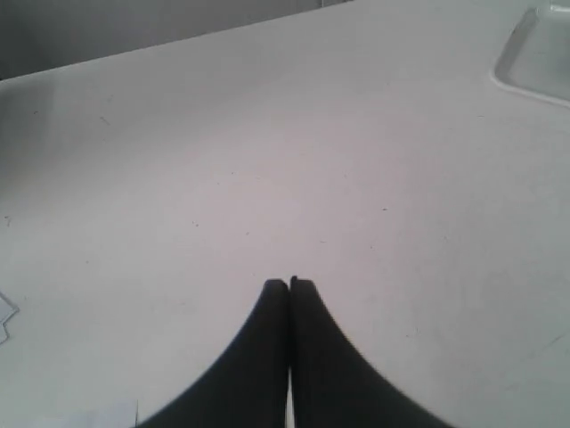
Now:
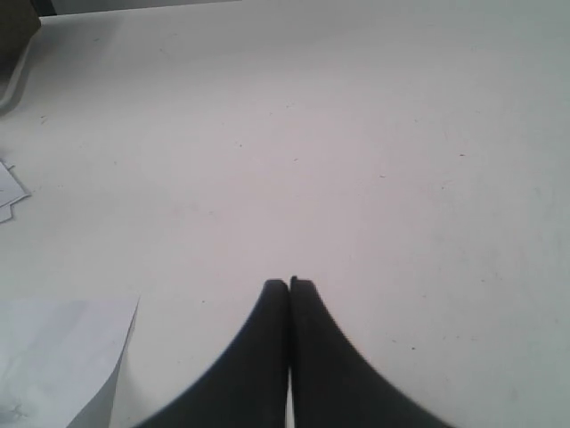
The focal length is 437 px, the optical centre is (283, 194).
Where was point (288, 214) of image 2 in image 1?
[248, 295]
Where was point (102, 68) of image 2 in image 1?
[50, 147]
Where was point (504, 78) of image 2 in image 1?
[417, 116]
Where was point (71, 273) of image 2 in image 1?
[74, 386]
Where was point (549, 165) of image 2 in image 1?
[454, 211]
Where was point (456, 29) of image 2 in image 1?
[373, 59]
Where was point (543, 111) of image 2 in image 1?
[450, 151]
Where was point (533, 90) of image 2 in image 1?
[441, 127]
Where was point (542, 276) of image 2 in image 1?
[451, 326]
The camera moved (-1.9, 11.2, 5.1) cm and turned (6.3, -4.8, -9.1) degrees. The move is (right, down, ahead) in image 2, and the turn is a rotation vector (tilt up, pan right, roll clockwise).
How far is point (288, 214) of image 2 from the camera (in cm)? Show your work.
Same point in image 1: (248, 295)
Lens distortion: small
With the camera's turn undone = (248, 295) rotated by (-6.3, 4.8, 9.1) degrees = (264, 342)
Shift in y = 342 - 214 = 128 px
Pixels from centre = 342 - 194 = 148 px
Depth = (focal length · move down - pixels from centre · move ahead) / shift = (437 · 11.2 - 148 · 5.1) / 128 = (4894.4 - 754.8) / 128 = 4139.6 / 128 = 32.3 cm
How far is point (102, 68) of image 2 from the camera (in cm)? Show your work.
Same point in image 1: (50, 147)
Lens distortion: small
With the camera's turn undone = (50, 147) rotated by (-6.3, 4.8, 9.1) degrees = (103, 164)
Shift in y = 164 - 68 = 96 px
Pixels from centre = 164 - 194 = -30 px
Depth = (focal length · move down - pixels from centre · move ahead) / shift = (437 · 11.2 - (-30) · 5.1) / 96 = (4894.4 - (-153)) / 96 = 5047.4 / 96 = 52.6 cm
